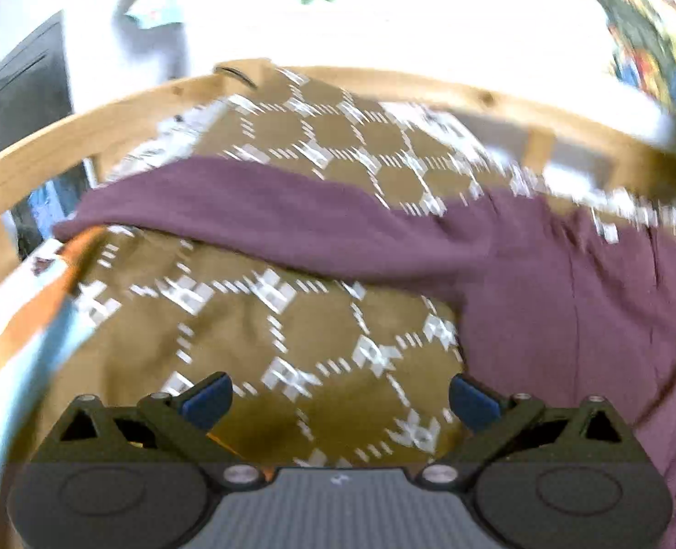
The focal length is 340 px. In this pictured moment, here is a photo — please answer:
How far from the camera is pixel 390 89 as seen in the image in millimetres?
505

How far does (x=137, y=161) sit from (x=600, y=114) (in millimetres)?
766

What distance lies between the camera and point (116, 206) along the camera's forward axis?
0.26 meters

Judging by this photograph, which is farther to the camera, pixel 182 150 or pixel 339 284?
pixel 182 150

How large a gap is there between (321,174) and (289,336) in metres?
0.18

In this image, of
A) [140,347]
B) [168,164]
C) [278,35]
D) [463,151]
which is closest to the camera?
[140,347]

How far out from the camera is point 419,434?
0.22 meters

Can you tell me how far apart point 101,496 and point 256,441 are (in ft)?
0.56

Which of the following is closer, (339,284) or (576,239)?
(339,284)

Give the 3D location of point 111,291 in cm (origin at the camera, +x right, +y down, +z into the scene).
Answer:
(-15.3, 0.9, 19.2)

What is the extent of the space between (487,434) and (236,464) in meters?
0.06

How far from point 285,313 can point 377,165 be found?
22.7 cm

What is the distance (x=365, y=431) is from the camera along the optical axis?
0.22 m

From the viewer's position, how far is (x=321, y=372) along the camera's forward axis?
24.8 centimetres

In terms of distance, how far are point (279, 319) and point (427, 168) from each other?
0.29 meters

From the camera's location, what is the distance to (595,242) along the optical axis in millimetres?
325

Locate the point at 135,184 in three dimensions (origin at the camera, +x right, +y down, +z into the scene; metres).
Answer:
(-0.196, -0.090, 0.279)

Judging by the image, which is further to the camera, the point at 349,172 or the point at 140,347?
the point at 349,172

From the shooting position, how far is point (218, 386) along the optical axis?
0.12 metres

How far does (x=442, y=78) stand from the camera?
0.47m

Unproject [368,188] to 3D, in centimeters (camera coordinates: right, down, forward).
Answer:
(3.4, -9.7, 37.1)

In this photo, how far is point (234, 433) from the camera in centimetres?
19.2

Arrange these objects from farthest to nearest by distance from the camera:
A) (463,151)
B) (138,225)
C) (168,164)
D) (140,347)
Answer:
(463,151) > (168,164) > (138,225) > (140,347)
